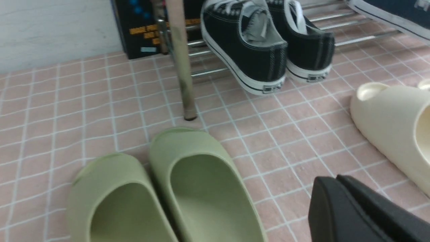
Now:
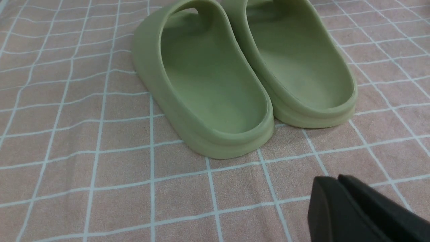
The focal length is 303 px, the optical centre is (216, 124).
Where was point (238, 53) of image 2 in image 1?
[165, 229]
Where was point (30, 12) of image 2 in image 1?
out of view
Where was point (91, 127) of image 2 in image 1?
out of view
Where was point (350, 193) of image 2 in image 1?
on the gripper
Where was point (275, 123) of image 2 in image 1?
out of view
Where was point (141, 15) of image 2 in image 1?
[76, 150]
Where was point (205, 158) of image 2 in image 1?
out of view
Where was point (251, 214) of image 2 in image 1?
out of view
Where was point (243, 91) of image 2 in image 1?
out of view
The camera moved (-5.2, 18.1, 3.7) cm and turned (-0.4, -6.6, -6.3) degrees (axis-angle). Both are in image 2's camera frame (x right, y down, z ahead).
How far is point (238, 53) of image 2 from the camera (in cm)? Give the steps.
In image 1: (165, 229)
Lens distortion: small
With the camera's turn undone = (165, 229) rotated by (0.4, 6.6, 6.3) degrees = (190, 221)
Disparity in y = 221 − 53 = 168 px
Pixels from centre = 221 − 124 = 97 px
Depth = (focal length × move down − pixels from centre × move ahead) / disparity = (303 × 18.1 − 97 × 3.7) / 168 = (5484.3 − 358.9) / 168 = 5125.4 / 168 = 30.5 cm
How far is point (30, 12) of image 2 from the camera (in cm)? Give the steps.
In image 1: out of view, so can't triangulate
Estimated depth ≈ 47.5 cm
